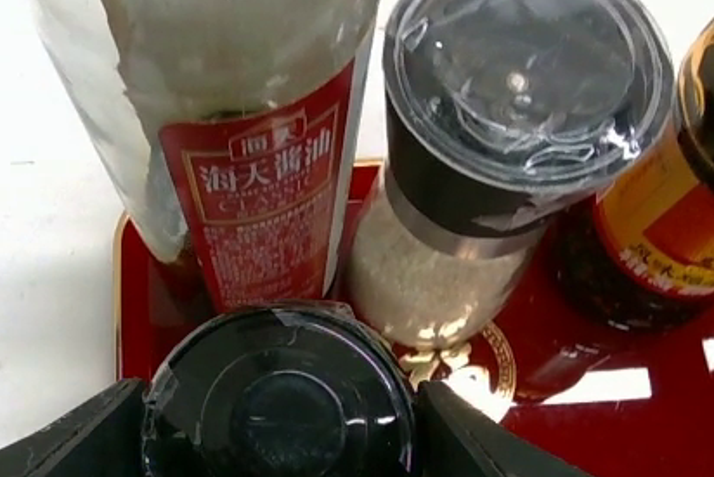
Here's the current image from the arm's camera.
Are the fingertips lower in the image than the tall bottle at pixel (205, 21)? Yes.
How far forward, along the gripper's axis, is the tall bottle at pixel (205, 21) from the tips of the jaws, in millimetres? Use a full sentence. Along where the gripper points, the separation between its tips and the tall bottle at pixel (205, 21) is 20 mm.
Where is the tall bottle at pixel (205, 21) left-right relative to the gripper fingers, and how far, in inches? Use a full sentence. The lateral move that lines the hand up with the tall bottle at pixel (205, 21) is 0.4 in to the left.
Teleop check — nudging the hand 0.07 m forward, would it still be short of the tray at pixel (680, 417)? no
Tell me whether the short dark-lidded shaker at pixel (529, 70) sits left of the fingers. no
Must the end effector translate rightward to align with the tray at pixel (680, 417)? yes
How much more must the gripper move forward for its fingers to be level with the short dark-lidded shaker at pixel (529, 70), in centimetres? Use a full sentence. Only counting the approach direction, the short dark-lidded shaker at pixel (529, 70) is forward of the fingertip plane by 4.9 cm.
